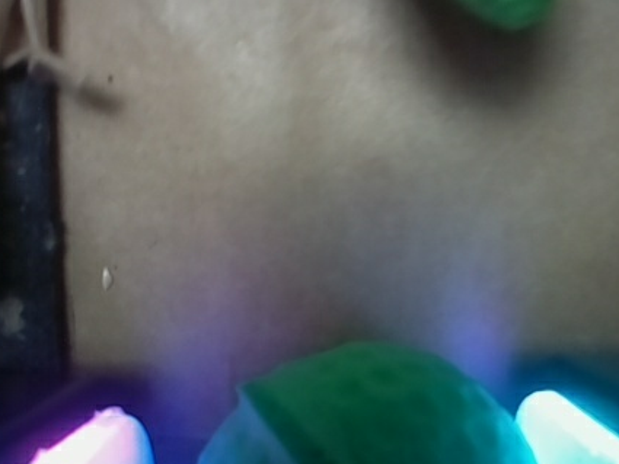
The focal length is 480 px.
Operator: Need depth of the spot at pixel (111, 202) from the camera. Roughly is fine.
Robot: The z-distance from the camera to the spot at pixel (111, 202) is 0.06 metres.
Operator: How far is the spot at pixel (329, 137) from the spot at pixel (555, 216)? Roughly is fine.
Robot: The estimated distance from the spot at pixel (555, 216) to the spot at pixel (329, 137) is 0.03 metres.
Operator: I want to know how far the spot at pixel (0, 230) is from the camera. Roughly is fine.
Robot: The distance between the camera and the spot at pixel (0, 230) comes out to 0.06 metres.
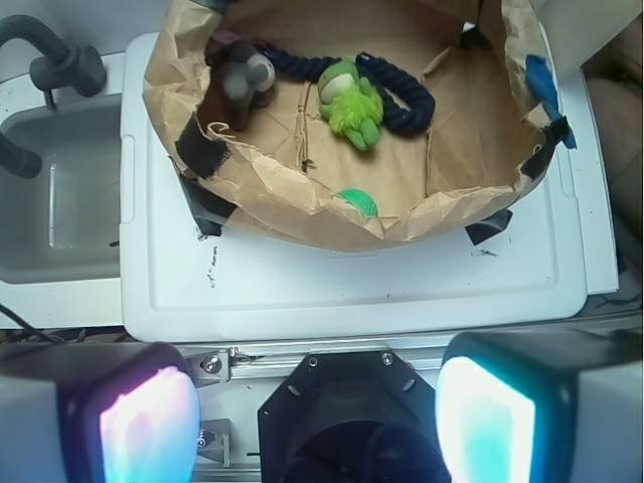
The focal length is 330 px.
Operator: Need depth of the white board seen at (352, 282) from the camera. Roughly is fine.
Robot: The z-distance from the camera to the white board seen at (352, 282) is 0.28 metres.
Operator: How far is the grey sink seen at (50, 191) from the white board seen at (352, 282)? Roughly is fine.
Robot: The estimated distance from the white board seen at (352, 282) to the grey sink seen at (50, 191) is 0.37 metres.
Operator: I want to know how far the spot at pixel (73, 182) is from the camera. Roughly is fine.
Robot: The distance between the camera and the spot at pixel (73, 182) comes out to 0.37 metres.
